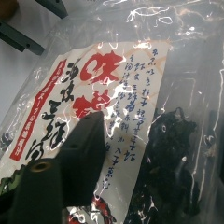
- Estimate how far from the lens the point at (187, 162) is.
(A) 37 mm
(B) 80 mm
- B
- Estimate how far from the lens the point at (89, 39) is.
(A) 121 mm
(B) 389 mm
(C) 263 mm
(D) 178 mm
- D
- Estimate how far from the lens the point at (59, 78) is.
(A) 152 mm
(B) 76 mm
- A
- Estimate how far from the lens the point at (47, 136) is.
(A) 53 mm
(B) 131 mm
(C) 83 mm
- B
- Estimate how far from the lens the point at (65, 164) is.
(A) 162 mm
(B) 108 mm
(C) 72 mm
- C
